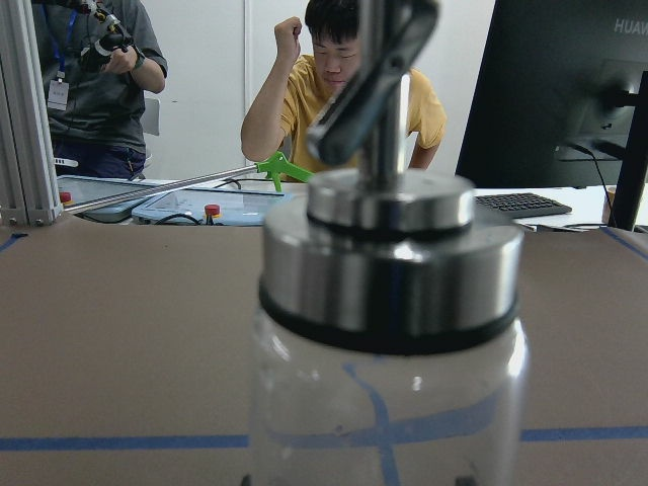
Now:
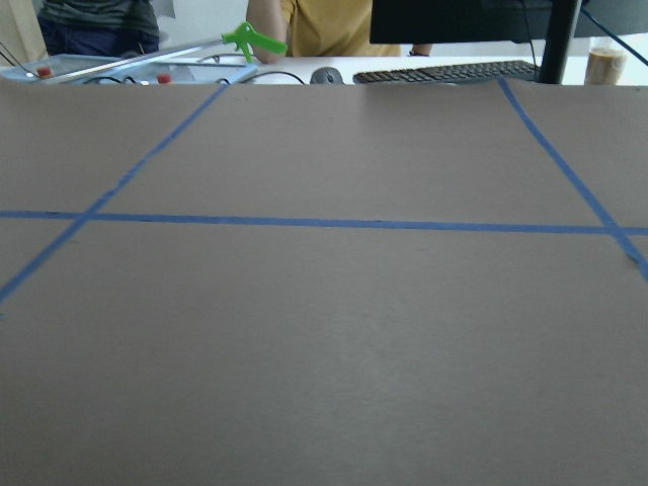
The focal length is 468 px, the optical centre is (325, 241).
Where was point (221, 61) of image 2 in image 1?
[243, 186]
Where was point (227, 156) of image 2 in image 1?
hidden
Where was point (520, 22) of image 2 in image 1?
[587, 171]
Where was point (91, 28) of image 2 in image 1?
[80, 145]
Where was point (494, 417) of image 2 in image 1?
out of view
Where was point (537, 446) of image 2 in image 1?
out of view
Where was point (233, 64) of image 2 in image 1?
[265, 191]
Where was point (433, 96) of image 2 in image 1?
[558, 246]
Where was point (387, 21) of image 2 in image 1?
[475, 168]
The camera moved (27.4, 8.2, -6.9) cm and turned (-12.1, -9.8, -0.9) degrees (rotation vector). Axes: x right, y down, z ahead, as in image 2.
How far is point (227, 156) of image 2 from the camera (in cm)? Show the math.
In image 1: hidden, so can't triangulate
Estimated depth ≈ 46.9 cm
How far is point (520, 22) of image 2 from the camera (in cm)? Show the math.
In image 1: (587, 171)
Lens distortion: small
Corrected for the turn = (587, 171) rotated by (12.1, 9.8, 0.9) degrees = (728, 54)
Disparity in x = 728 - 520 = 208 px
Pixels from centre = 728 - 325 = 403 px
Depth = (focal length · move right - pixels from centre · move ahead) / disparity = (468 · 27.4 - 403 · (-6.9)) / 208 = (12823.2 - (-2780.7)) / 208 = 15603.9 / 208 = 75.0 cm
